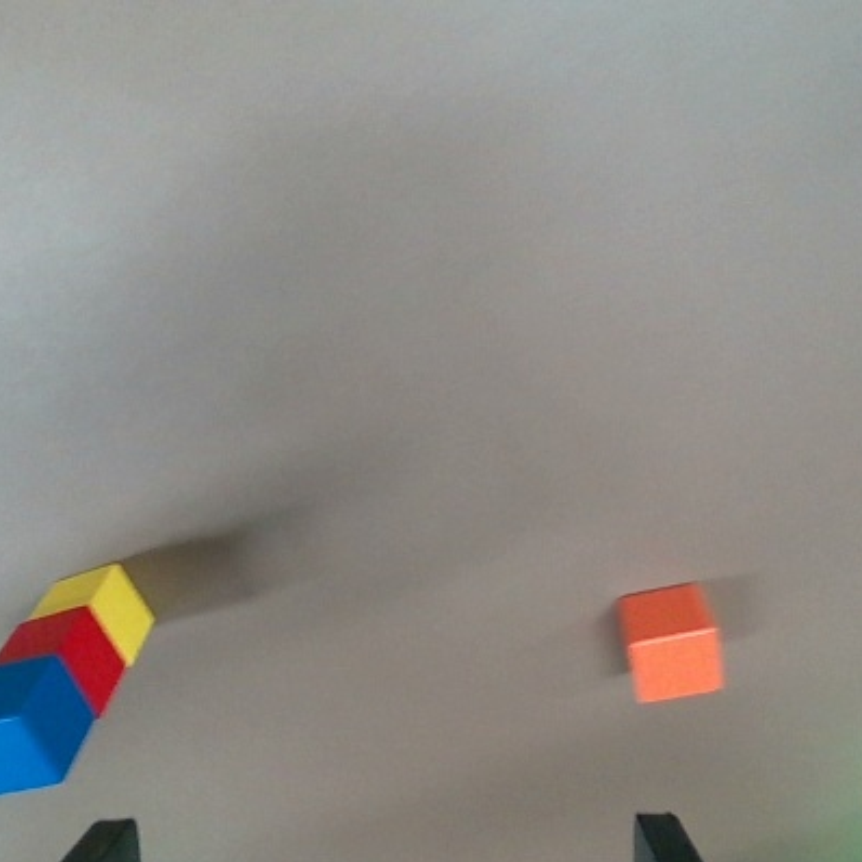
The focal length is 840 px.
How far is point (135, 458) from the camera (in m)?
0.499
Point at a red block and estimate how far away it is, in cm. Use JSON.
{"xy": [74, 637], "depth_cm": 47.2}
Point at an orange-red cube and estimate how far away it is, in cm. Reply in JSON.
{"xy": [670, 637], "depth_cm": 50.2}
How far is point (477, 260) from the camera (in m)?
0.436
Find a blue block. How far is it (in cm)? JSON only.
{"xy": [16, 730], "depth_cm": 41.3}
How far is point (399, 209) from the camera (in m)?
0.423
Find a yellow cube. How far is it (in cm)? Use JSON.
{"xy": [102, 590], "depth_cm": 51.3}
